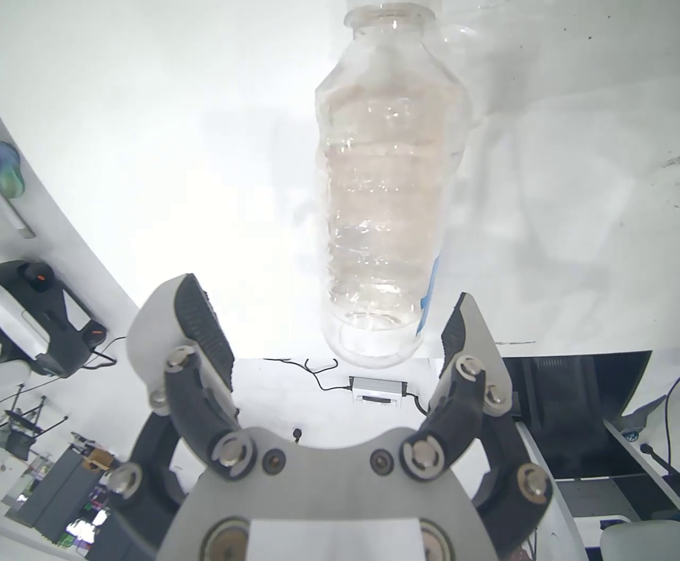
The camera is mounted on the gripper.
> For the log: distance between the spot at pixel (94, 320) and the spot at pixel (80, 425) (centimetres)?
281.1 centimetres
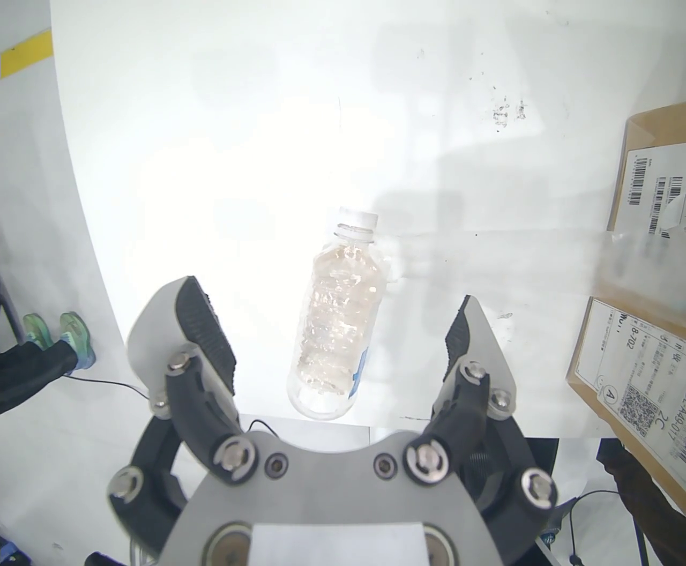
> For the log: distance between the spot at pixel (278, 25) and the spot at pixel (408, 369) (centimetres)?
32.5 centimetres
